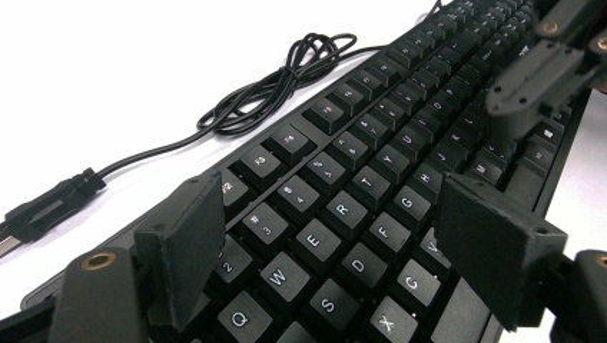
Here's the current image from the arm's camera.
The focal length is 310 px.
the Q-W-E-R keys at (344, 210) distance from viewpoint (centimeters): 12.8
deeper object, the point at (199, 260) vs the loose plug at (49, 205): loose plug at (49, 205)
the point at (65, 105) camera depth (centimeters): 16.4
